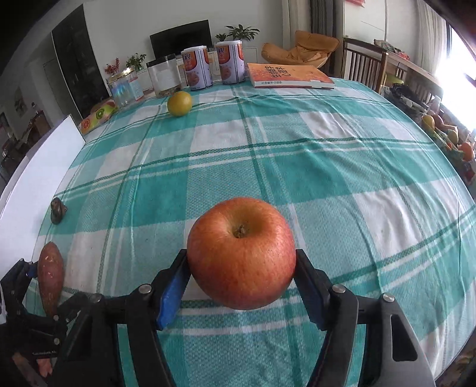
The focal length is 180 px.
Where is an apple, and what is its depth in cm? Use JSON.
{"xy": [242, 253], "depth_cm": 8.1}
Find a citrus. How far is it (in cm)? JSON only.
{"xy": [179, 102], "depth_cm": 28.0}
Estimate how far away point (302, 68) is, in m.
0.39
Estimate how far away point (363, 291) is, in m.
0.11
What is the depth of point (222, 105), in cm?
31.1
